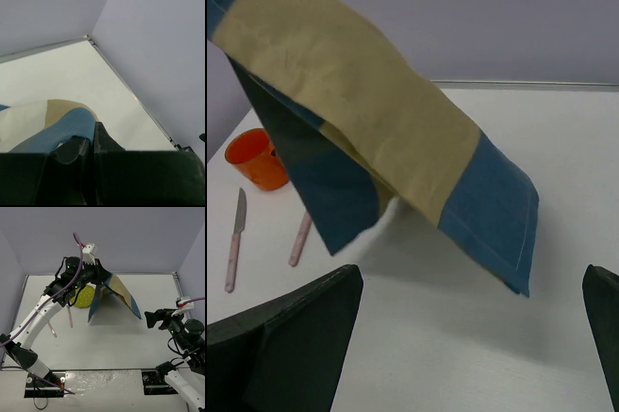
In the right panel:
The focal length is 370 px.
How far left/right must the TCP travel to sit in line with the hanging placemat at [379, 136]? Answer in inches. Format: JSON Positive means right.
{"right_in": -2.6}
The hanging placemat at [379, 136] — how far ahead of the fingertips along the approach axis? Answer in inches. Format: JSON
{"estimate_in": 5.5}
